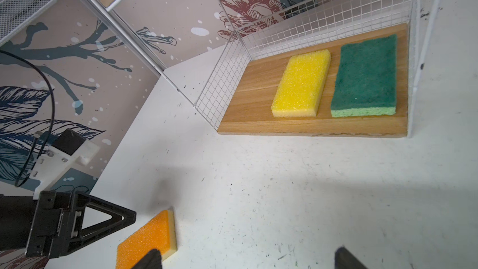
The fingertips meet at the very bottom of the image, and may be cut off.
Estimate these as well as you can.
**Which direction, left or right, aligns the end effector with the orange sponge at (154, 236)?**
left

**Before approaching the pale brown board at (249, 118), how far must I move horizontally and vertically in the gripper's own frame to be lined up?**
right: 0.7 cm, down: 2.6 cm

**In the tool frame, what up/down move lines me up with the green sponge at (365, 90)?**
up: 4.0 cm

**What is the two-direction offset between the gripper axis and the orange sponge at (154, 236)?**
left: 15.1 cm, down: 17.8 cm

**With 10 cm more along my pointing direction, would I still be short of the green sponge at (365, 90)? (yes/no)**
yes

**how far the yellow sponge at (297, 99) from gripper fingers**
23.6 cm

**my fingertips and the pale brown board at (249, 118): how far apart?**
27.2 cm

